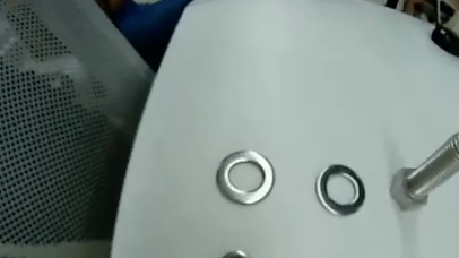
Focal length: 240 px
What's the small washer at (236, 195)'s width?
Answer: about 36 mm
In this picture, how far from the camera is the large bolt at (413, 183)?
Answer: about 123 mm
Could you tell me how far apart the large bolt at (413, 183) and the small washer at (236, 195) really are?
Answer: about 119 mm
